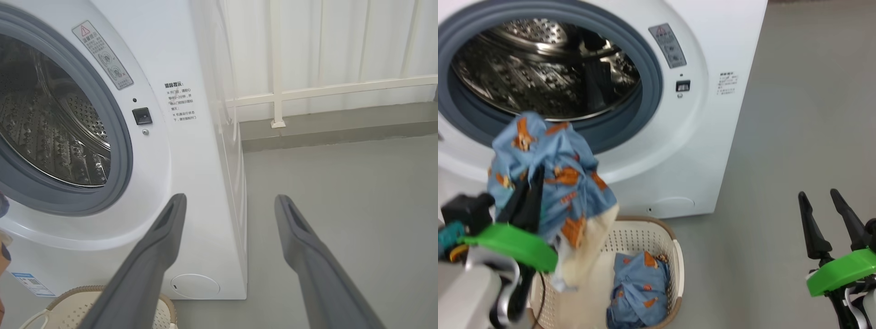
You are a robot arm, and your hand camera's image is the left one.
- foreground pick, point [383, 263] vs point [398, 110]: point [383, 263]
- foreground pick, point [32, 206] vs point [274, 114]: point [32, 206]
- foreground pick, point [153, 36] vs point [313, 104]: point [153, 36]
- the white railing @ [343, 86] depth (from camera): 91.5 cm
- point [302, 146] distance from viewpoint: 97.8 cm
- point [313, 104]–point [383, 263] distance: 77.7 cm
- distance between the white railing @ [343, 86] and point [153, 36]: 93.4 cm
